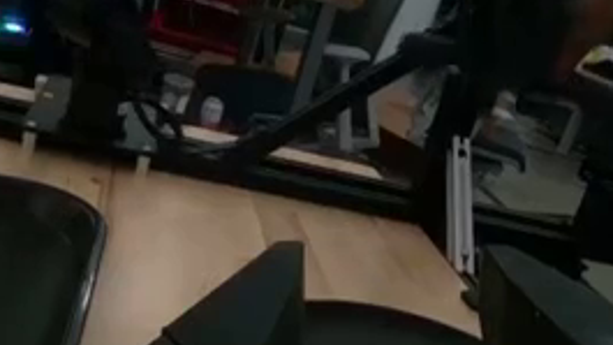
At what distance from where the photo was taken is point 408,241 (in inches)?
32.07

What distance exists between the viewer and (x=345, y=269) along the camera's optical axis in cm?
68.4

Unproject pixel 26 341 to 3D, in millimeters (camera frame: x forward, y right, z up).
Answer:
(428, -157, -95)

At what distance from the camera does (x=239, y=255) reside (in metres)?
0.640

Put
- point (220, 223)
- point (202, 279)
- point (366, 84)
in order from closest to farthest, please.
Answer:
point (202, 279)
point (220, 223)
point (366, 84)

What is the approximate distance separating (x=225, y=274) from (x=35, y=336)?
0.628ft

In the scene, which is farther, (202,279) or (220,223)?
(220,223)

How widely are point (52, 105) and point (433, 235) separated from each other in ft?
1.437

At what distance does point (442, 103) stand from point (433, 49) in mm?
74

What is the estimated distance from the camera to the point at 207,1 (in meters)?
3.951

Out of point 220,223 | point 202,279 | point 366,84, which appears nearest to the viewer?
point 202,279

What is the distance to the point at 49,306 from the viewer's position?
0.467 meters

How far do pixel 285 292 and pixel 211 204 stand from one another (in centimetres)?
65.5

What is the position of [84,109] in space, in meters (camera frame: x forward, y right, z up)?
(0.740, -0.216, 0.061)

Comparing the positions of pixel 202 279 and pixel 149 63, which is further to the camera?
pixel 149 63

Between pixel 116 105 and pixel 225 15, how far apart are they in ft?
10.833

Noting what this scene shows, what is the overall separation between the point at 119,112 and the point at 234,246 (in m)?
0.235

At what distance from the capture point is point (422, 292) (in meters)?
0.689

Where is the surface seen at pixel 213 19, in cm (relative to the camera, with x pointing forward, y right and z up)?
(397.4, -48.6, 81.0)

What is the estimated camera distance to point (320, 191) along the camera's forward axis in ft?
2.768

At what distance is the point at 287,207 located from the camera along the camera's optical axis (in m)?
0.795

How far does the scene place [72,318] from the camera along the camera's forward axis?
1.487 ft
